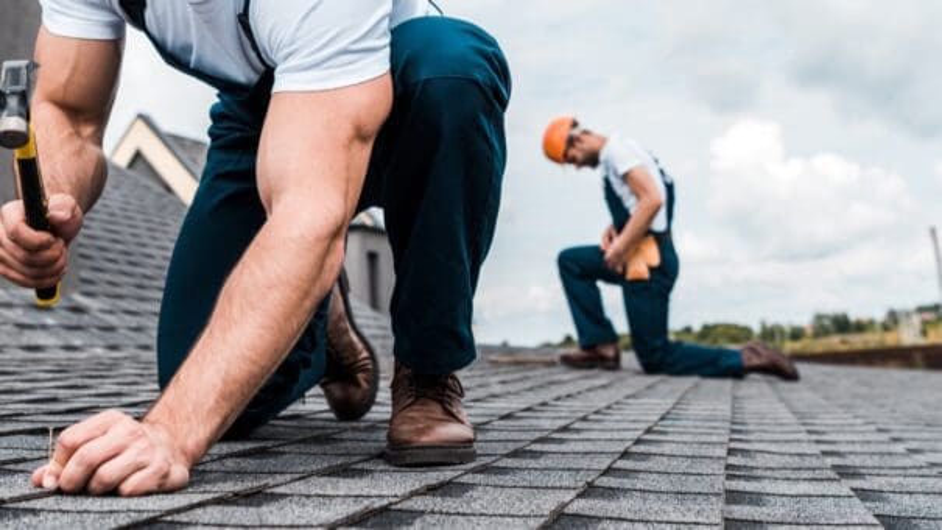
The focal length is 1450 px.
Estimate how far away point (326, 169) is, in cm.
146.3
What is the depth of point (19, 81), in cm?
134.4
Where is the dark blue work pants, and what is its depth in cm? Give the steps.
Position in the image: (400, 180)
Opposite edges: (161, 382), (509, 86)
Apparent size = sqrt((509 - 161)**2 + (382 - 86)**2) = 457 px
Physical size ~ 53.5 cm
Distance = focal length * physical size / apparent size = 1450 * 53.5 / 457 = 169.7 cm
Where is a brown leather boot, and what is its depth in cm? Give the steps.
Position in the image: (347, 360)
Opposite edges: (341, 273), (355, 418)
Apparent size = sqrt((355 - 341)**2 + (418 - 273)**2) = 146 px
Physical size ~ 20.6 cm
Distance = focal length * physical size / apparent size = 1450 * 20.6 / 146 = 204.6 cm
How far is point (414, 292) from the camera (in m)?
1.680
